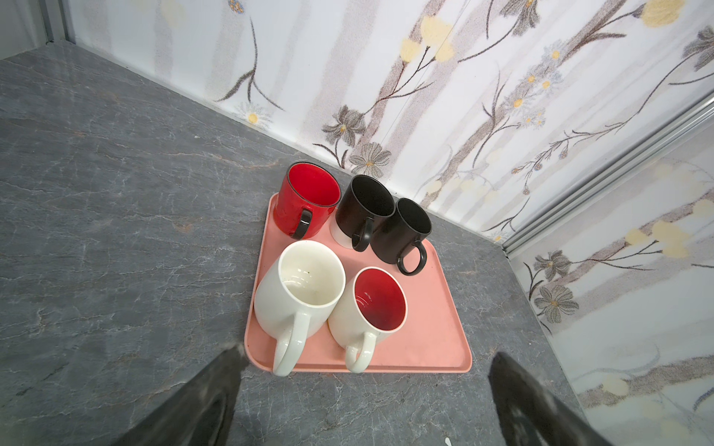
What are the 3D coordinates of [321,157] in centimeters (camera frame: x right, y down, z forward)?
(-11.0, -14.7, 62.7)

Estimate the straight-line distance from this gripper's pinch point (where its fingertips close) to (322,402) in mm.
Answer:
251

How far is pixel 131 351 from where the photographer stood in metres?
0.234

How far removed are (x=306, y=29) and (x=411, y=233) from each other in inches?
15.63

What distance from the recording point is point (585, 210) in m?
0.734

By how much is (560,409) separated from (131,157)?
19.22 inches

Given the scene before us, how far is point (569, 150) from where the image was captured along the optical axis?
0.673 metres

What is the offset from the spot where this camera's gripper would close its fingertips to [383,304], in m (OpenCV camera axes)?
(0.027, 0.062, 0.264)

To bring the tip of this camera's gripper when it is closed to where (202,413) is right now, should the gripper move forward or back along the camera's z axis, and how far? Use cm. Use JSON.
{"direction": "back", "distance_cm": 2.0}

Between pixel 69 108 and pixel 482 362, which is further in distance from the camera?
pixel 482 362

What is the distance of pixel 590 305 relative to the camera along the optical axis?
0.657 metres

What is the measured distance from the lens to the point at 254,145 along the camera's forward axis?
0.494 meters

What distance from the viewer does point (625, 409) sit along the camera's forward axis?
0.551m

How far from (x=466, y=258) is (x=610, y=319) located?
36.8 centimetres

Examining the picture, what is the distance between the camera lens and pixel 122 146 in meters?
0.349

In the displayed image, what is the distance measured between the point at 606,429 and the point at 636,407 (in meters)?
0.083

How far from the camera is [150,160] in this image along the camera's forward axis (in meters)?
0.359

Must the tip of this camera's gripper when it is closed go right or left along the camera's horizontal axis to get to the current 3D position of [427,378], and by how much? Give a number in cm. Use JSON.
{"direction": "right", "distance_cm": 9.7}

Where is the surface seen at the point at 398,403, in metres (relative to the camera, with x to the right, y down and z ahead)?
(0.044, 0.232, 0.337)

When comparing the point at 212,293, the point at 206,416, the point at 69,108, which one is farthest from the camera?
the point at 69,108

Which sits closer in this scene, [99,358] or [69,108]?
[99,358]

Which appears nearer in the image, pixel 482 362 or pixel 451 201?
pixel 482 362

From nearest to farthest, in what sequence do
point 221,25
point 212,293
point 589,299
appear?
1. point 212,293
2. point 221,25
3. point 589,299

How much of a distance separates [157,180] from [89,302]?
16.8 cm

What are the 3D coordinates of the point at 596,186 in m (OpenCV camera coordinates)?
(0.659, -0.092, 0.711)

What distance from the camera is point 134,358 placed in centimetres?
23.2

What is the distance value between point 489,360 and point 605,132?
2.034 feet
